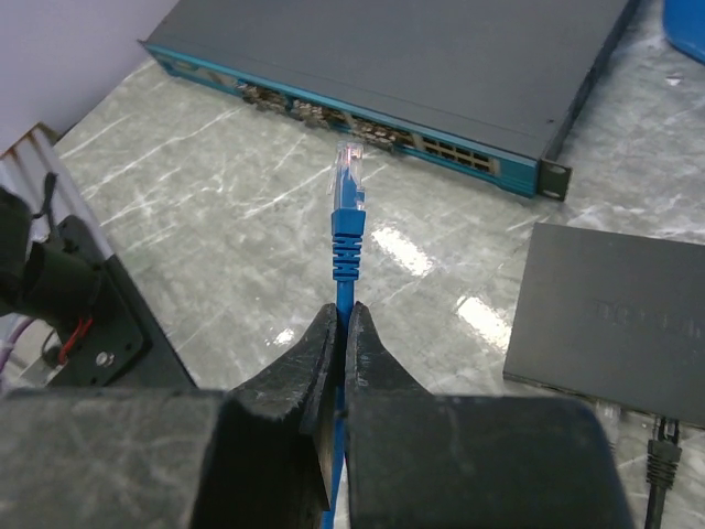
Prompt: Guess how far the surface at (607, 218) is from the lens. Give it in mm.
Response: ~291mm

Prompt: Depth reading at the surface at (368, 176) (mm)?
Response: ~366mm

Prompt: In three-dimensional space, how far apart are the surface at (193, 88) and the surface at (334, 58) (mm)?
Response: ~205mm

